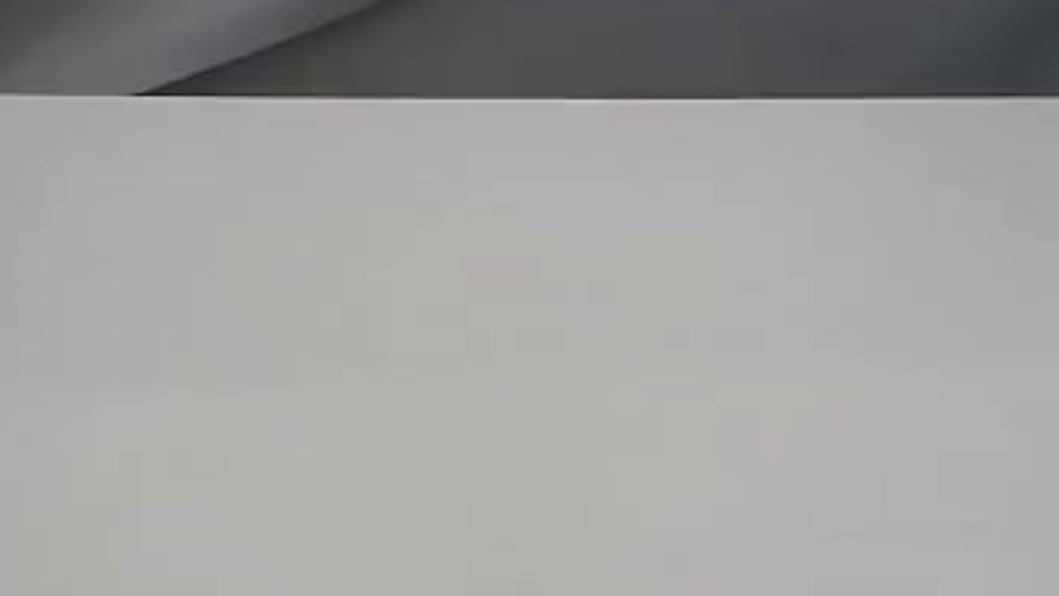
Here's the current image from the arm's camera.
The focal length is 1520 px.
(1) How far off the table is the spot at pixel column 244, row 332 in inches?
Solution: about 0.0 in
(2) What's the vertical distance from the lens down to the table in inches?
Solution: about 10.2 in
